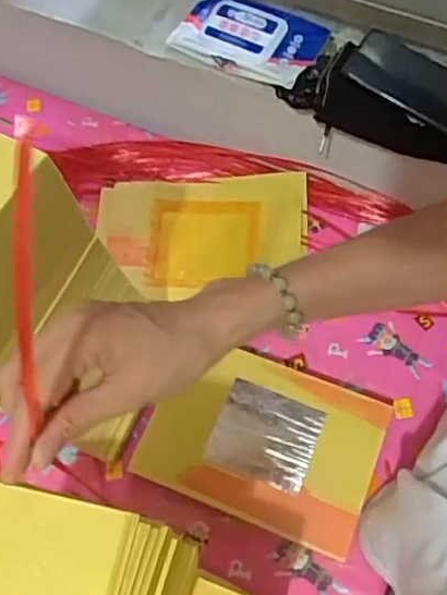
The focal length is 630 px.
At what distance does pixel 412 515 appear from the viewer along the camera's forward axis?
1.581ft

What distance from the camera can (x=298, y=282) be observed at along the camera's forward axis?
1.189 feet

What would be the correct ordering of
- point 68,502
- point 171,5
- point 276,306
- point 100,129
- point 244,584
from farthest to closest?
point 100,129, point 171,5, point 244,584, point 276,306, point 68,502

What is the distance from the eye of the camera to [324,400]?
2.090ft

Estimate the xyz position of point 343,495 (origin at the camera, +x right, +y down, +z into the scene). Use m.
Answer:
(0.115, 0.187, 0.594)

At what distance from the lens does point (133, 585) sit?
320 mm

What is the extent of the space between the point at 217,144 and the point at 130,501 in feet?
1.436

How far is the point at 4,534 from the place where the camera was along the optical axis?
327 mm

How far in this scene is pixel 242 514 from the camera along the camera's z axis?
607mm

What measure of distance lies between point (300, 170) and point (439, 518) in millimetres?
453

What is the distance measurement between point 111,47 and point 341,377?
48.0cm

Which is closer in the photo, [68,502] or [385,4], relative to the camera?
[68,502]

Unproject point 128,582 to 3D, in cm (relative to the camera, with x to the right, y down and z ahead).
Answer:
(-4.6, 14.1, 31.8)

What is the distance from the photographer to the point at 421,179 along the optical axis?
0.706 m

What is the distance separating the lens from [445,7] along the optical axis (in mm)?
605

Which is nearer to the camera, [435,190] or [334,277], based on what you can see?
[334,277]

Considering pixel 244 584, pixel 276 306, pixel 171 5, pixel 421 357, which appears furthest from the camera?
pixel 171 5

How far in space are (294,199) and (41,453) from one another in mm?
509

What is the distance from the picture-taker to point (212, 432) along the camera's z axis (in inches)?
25.08

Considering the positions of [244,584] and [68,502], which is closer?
[68,502]

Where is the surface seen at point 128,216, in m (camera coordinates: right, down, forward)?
(-0.115, -0.100, 0.774)

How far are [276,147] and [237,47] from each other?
0.131 meters

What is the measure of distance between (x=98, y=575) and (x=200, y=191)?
547 millimetres
